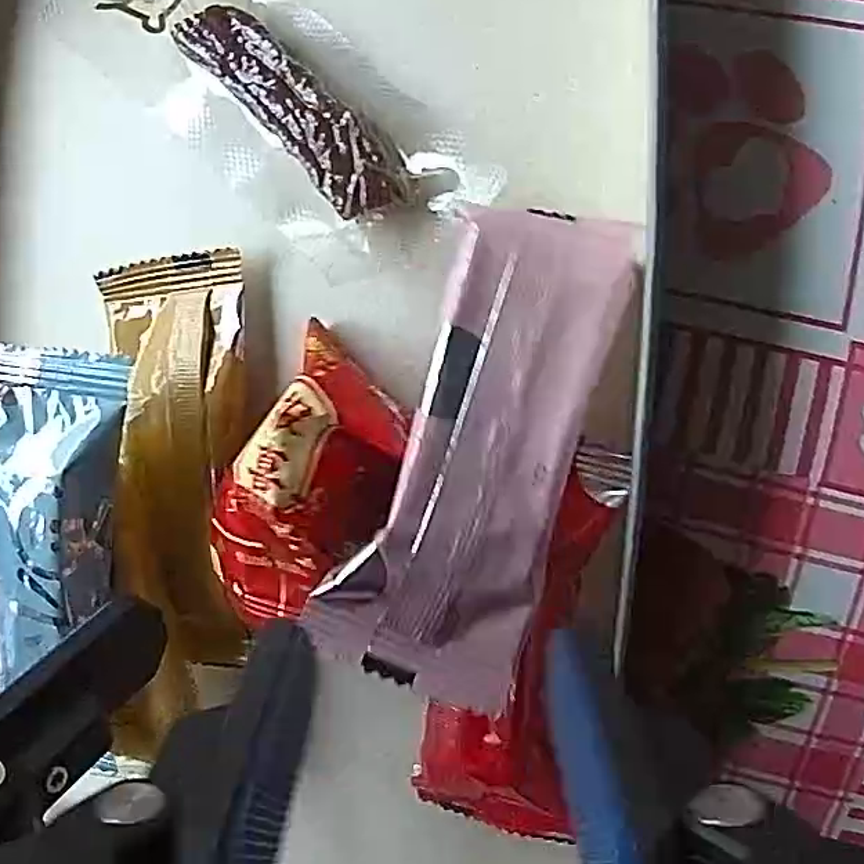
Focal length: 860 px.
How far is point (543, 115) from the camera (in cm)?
16.3
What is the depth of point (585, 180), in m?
0.16
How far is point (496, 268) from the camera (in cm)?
13.6
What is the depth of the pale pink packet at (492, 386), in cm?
14.7
